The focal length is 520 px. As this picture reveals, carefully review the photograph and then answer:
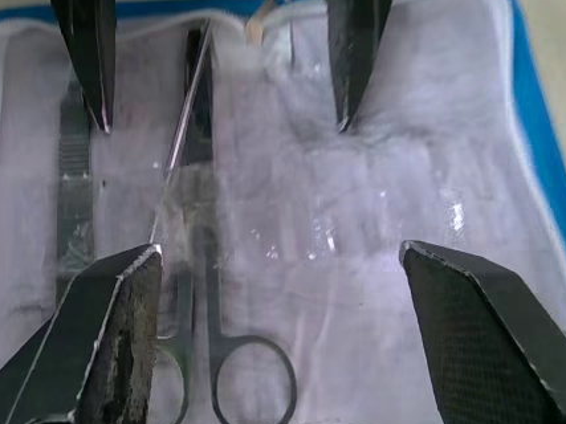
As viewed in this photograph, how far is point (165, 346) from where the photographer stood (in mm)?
136

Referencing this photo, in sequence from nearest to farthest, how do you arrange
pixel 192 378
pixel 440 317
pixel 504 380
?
pixel 504 380 → pixel 440 317 → pixel 192 378

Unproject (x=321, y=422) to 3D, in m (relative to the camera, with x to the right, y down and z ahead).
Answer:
(0.010, 0.055, 0.135)

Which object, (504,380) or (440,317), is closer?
(504,380)

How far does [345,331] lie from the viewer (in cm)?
14.4

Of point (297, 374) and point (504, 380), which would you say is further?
point (297, 374)

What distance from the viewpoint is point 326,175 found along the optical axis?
0.534ft

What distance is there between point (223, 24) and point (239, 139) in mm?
44

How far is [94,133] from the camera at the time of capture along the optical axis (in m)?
0.158

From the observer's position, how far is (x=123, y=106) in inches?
6.42

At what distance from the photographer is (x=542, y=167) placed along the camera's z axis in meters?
0.174

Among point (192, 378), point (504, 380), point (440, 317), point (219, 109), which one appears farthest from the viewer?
point (219, 109)

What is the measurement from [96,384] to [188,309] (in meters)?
0.081

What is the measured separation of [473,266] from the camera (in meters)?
0.080

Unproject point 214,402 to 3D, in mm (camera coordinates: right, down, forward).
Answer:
(-18, 50, 133)

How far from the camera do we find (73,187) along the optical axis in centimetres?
15.1

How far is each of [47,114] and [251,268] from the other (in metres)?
0.082

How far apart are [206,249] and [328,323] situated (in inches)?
1.58

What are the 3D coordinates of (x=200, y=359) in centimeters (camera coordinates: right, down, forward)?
(-2.2, 4.0, 13.6)

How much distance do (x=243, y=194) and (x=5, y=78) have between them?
87mm

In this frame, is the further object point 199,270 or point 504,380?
point 199,270

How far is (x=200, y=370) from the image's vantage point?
0.135 m

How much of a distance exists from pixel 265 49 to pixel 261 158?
0.136 feet
